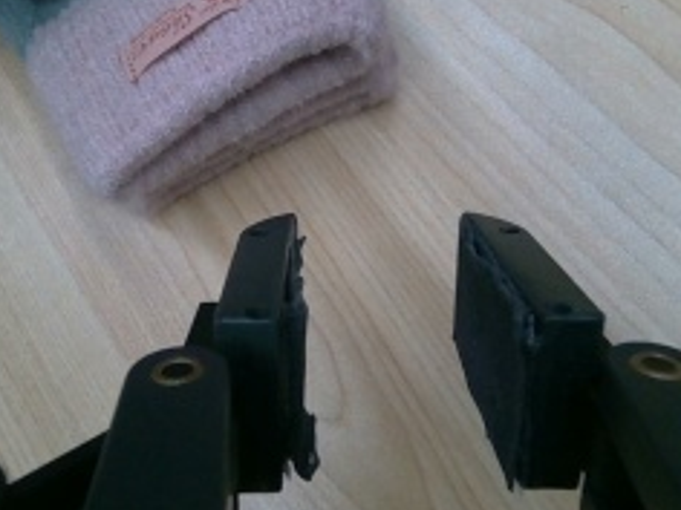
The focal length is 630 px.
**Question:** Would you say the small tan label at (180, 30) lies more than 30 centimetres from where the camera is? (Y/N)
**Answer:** N

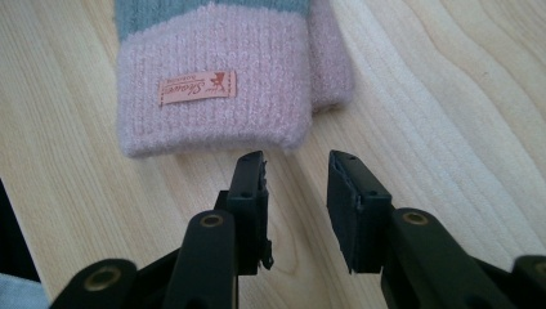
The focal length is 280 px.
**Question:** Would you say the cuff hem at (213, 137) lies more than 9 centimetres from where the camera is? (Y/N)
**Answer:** Y

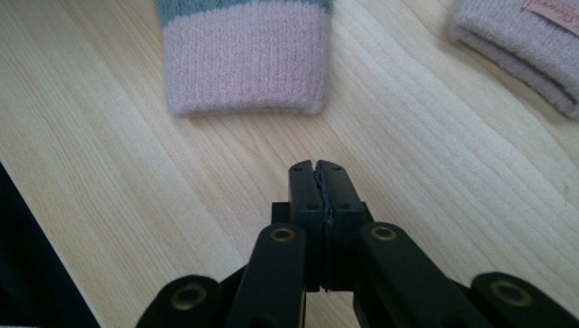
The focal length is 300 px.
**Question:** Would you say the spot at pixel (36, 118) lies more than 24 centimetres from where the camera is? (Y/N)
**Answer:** N

